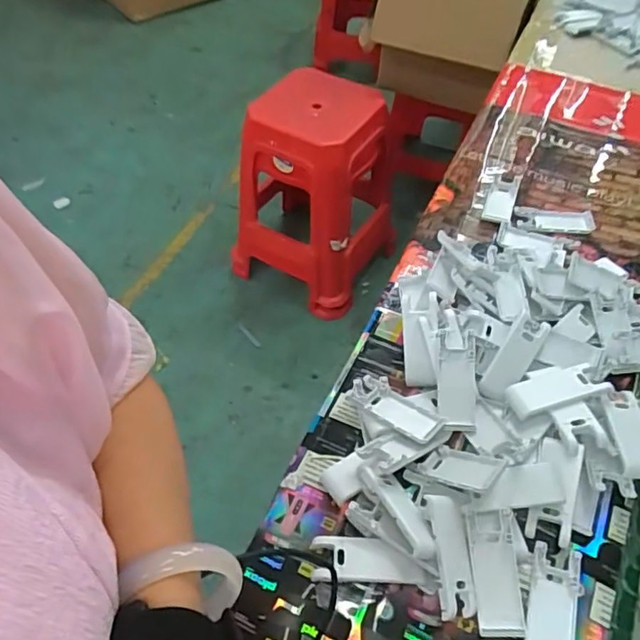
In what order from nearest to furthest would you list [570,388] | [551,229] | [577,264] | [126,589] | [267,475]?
[126,589] → [570,388] → [577,264] → [551,229] → [267,475]

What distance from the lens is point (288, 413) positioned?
1.444 meters

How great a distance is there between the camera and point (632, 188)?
2.726 ft

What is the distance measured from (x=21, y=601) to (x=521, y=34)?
1167 mm

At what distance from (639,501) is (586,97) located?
72.9cm

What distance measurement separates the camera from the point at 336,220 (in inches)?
57.04

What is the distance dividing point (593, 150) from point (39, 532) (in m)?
0.917

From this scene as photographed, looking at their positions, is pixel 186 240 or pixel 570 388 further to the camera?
pixel 186 240

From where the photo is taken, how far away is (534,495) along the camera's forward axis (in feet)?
1.685

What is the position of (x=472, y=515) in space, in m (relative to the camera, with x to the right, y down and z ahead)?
(0.140, 0.180, 0.511)

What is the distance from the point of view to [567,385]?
1.908 ft

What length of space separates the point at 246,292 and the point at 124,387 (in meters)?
1.338

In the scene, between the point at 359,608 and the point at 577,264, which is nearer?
the point at 359,608

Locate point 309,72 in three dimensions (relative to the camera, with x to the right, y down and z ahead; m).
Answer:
(-0.029, -0.635, 1.485)

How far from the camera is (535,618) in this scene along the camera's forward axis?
47.7 centimetres

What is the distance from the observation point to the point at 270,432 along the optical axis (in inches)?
55.35

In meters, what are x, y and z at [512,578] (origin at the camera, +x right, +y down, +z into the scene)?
(0.169, 0.228, 0.488)

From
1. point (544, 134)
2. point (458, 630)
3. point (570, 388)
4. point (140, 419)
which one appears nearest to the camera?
point (140, 419)

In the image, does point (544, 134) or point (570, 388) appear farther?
point (544, 134)

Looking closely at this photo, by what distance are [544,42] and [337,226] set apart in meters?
0.608

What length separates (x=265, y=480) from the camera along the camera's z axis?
1.353 m

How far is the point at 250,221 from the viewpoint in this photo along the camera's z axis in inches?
62.68

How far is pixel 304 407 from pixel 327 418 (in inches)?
33.56
